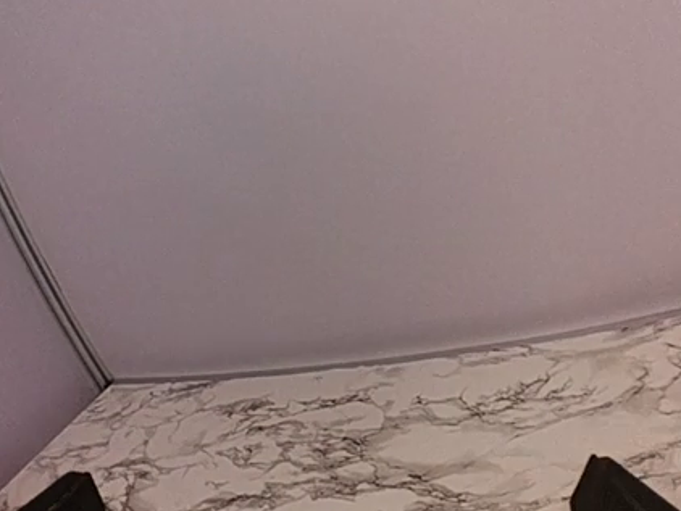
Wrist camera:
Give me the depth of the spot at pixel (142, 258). Around 839 millimetres
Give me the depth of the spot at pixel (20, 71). Around 777 millimetres
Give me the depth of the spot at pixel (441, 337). Around 683 millimetres
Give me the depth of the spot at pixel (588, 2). Around 452 millimetres
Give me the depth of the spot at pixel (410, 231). Around 636 millimetres
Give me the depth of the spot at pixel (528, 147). Around 540 millimetres
